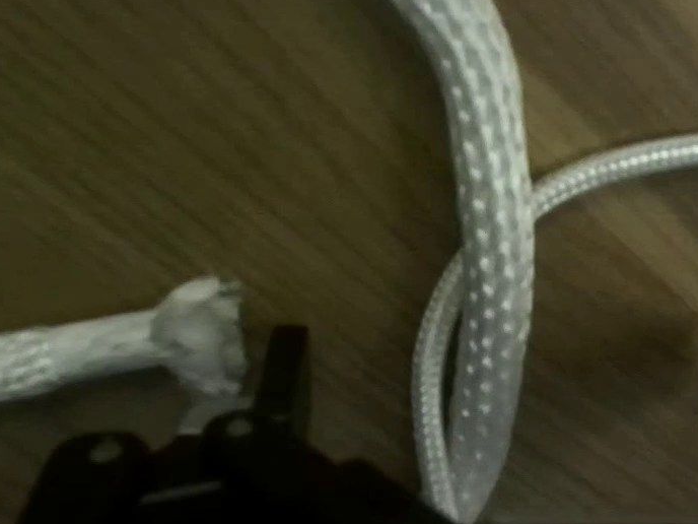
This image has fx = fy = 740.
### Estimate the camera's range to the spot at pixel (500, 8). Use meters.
0.137 m.

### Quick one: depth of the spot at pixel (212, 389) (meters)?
0.162 m.

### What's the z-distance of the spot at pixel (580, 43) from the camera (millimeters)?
140 mm.

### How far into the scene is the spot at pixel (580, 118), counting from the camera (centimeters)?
14.6 cm.

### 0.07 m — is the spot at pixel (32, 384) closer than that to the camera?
No.

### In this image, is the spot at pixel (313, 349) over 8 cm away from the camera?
Yes.

